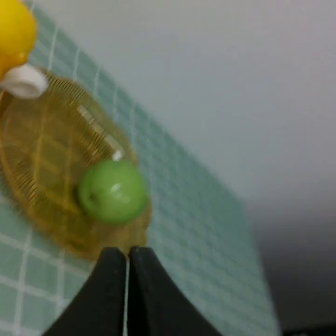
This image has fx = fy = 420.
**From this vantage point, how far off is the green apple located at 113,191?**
Its depth is about 39.5 centimeters.

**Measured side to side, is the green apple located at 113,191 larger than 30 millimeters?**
yes

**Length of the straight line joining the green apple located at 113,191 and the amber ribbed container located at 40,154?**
Just about 8.0 centimeters.

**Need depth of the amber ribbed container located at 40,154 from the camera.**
It's 40.7 centimeters away.

